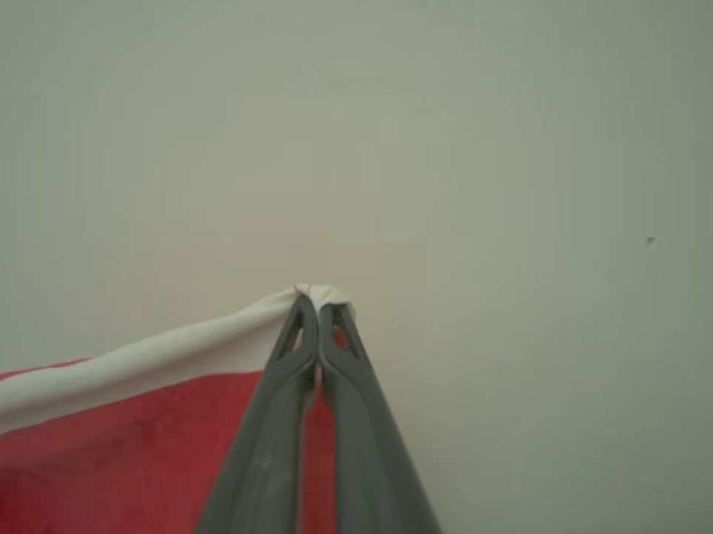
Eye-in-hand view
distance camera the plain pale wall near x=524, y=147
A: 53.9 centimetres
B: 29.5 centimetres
B
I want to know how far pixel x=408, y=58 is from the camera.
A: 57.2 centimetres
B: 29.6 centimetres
B
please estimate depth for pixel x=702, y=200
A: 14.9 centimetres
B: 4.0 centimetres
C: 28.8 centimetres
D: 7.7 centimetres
C
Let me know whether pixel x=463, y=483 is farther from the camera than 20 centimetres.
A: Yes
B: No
A
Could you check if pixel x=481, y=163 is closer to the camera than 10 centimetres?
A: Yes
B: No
B
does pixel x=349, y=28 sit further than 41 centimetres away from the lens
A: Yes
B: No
B
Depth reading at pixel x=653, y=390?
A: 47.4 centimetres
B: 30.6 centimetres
B
